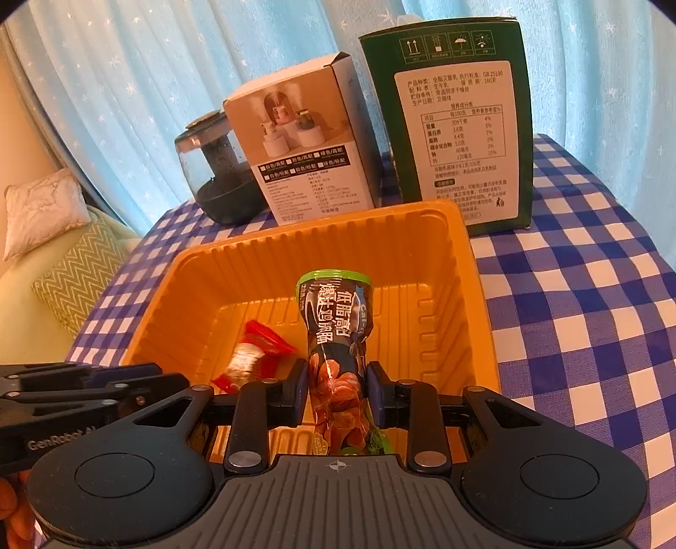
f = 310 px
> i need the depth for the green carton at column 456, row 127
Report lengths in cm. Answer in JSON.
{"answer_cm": 21}
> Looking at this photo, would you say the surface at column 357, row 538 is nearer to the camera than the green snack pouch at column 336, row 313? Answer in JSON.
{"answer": true}
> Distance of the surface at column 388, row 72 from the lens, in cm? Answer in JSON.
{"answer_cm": 19}
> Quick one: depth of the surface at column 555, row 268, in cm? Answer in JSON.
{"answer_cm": 23}
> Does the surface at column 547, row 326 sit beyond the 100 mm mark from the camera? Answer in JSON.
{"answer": true}
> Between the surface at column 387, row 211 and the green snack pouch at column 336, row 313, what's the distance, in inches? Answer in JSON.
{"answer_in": 5}
